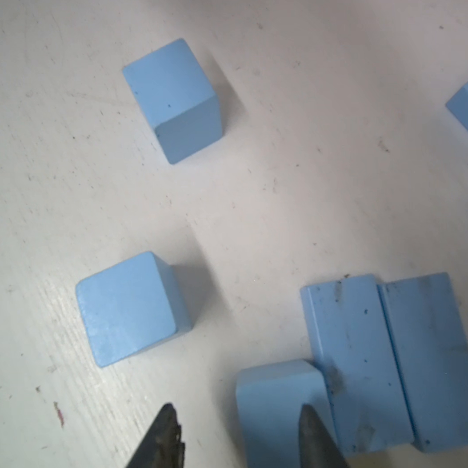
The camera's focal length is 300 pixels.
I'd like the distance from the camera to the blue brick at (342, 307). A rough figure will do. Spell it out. one hundred twenty-three millimetres
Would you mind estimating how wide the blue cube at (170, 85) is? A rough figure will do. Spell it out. twenty-nine millimetres
